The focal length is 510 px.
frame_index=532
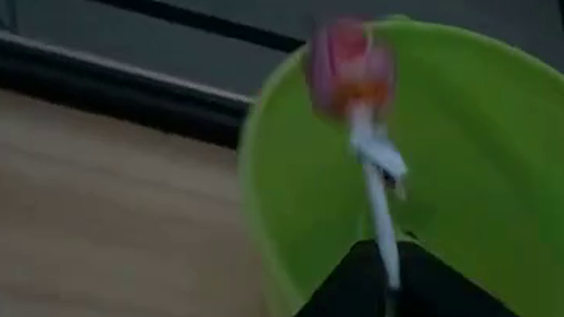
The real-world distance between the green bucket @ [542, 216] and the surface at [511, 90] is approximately 5.5 centimetres.
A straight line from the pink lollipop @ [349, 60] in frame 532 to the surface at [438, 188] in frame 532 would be 14.4 centimetres long.
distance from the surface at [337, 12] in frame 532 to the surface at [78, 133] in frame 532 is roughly 152.9 centimetres
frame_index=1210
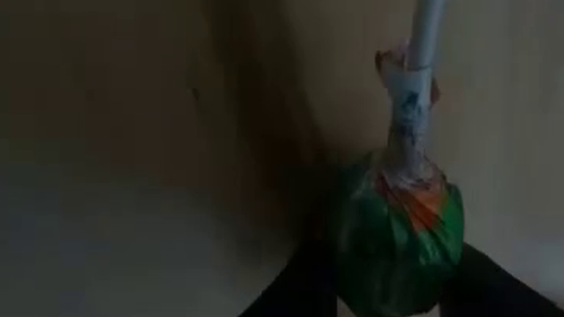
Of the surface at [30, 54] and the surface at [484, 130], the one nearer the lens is the surface at [30, 54].
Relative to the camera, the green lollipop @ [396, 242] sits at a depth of 8.7 centimetres.
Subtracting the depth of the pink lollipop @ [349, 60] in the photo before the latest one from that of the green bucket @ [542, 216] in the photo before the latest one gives 10.0 centimetres.
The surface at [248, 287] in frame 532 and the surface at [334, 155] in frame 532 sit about 8.3 centimetres from each other.
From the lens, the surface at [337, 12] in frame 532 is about 171.1 centimetres away.
